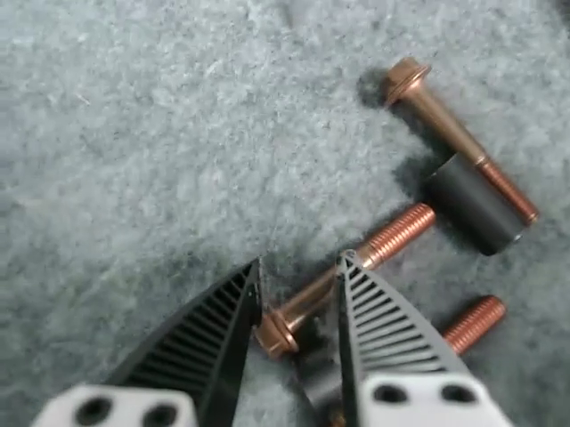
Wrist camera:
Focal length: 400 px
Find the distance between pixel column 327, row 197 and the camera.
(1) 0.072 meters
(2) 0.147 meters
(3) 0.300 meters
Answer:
2
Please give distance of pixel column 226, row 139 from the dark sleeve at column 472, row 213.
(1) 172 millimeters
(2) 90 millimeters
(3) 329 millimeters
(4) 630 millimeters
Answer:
2
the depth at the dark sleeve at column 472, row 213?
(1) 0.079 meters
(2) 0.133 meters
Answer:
2
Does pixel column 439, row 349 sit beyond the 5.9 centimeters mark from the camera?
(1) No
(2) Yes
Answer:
2
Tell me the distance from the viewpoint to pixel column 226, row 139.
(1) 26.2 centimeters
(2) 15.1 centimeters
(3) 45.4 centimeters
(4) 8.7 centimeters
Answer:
2
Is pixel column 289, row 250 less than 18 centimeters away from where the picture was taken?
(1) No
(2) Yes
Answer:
2
